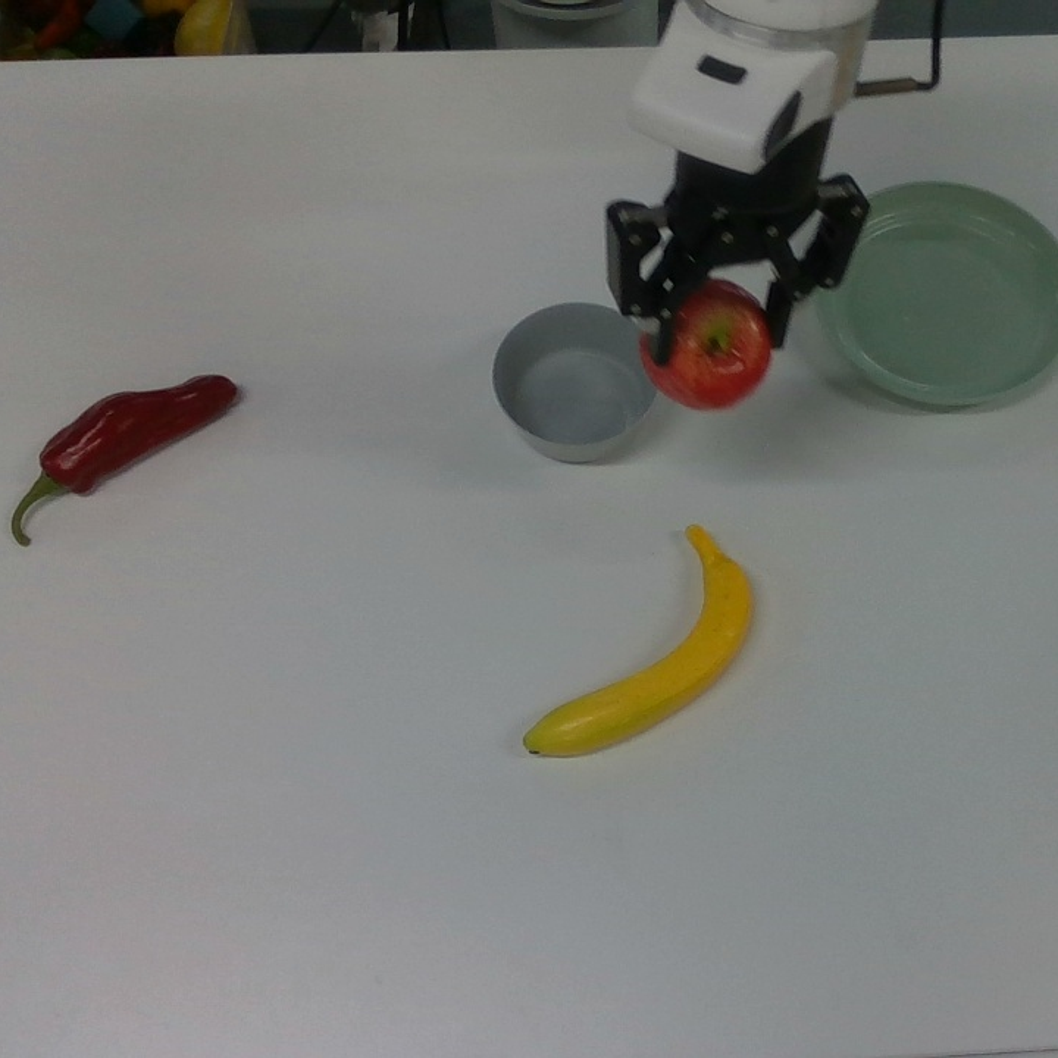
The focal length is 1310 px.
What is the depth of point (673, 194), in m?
0.668
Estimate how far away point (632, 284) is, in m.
0.688
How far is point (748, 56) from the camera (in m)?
0.569
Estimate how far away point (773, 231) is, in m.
0.682
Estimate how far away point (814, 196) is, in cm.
68.9
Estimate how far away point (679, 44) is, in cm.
57.4
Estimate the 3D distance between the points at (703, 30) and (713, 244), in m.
0.124
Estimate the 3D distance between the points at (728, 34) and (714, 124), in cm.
4.8
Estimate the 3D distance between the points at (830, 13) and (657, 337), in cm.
21.7
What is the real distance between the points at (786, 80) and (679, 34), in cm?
5.3
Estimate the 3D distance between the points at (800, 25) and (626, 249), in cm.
14.9
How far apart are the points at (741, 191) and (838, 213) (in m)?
0.088
